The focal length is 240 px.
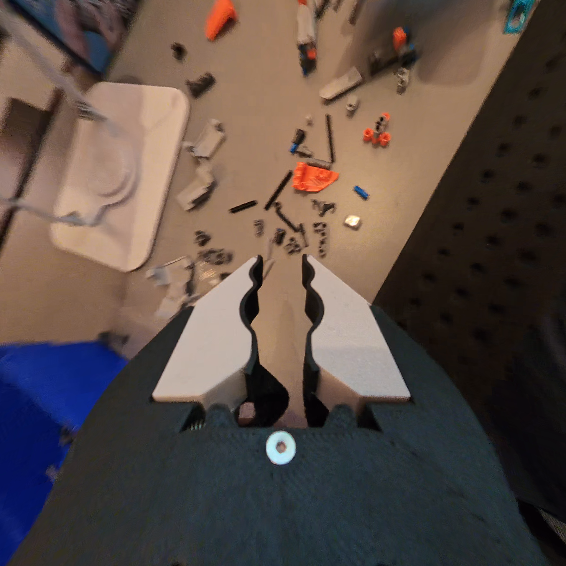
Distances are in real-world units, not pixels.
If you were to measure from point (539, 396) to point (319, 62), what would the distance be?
1.270 ft

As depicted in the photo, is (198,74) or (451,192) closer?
(451,192)

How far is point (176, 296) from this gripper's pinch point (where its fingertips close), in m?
0.163

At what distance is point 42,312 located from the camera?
0.329m

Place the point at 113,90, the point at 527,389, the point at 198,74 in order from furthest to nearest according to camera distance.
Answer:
the point at 113,90, the point at 198,74, the point at 527,389

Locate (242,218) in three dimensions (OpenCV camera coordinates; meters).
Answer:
(-0.043, -0.069, 0.254)

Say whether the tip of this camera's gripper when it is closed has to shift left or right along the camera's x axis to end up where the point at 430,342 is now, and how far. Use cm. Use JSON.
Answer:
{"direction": "right", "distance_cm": 11.3}

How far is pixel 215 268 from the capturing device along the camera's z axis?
0.259m

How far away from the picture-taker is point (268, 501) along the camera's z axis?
4.2 cm

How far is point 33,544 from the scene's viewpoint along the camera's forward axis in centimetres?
4.1

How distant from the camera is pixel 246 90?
0.849 feet

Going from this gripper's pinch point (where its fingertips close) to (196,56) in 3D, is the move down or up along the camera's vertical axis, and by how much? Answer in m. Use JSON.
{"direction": "up", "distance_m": 0.250}

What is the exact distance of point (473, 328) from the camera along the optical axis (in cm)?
17.5

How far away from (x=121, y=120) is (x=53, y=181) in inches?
5.47

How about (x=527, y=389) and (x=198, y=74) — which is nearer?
(x=527, y=389)

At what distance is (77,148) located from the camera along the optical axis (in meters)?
0.318

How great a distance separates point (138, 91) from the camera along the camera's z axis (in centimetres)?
29.6

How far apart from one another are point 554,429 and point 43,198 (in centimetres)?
66.3

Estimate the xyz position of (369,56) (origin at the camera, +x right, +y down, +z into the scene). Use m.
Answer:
(0.077, -0.202, 0.211)

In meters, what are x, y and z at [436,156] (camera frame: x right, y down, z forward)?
(0.133, -0.110, 0.206)

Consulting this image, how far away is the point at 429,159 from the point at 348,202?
76 millimetres

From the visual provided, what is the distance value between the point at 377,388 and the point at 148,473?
0.055 metres

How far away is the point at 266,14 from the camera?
256mm

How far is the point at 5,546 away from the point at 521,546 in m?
0.428

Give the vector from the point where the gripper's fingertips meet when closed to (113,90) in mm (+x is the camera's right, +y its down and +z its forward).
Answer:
(-218, -232, 155)

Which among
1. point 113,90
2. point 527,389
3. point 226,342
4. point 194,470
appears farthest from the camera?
point 113,90

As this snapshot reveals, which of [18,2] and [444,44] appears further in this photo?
[18,2]
